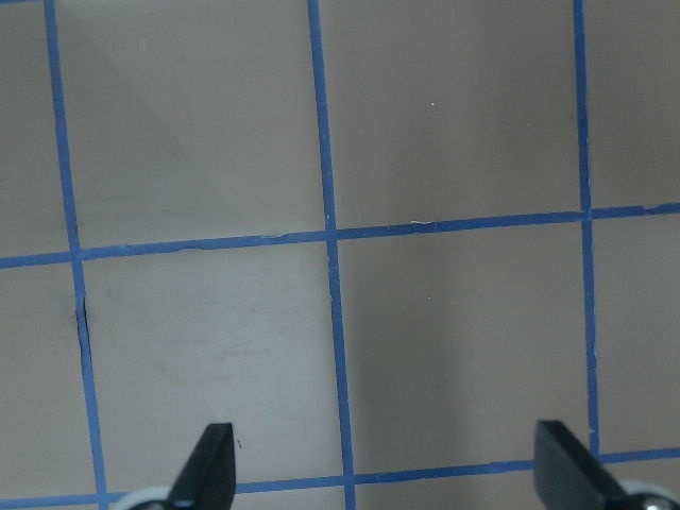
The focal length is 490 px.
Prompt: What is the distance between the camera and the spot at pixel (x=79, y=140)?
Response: 451 millimetres

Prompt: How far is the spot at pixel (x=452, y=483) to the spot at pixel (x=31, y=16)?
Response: 587 millimetres

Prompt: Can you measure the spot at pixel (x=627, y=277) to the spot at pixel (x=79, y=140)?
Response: 527 millimetres

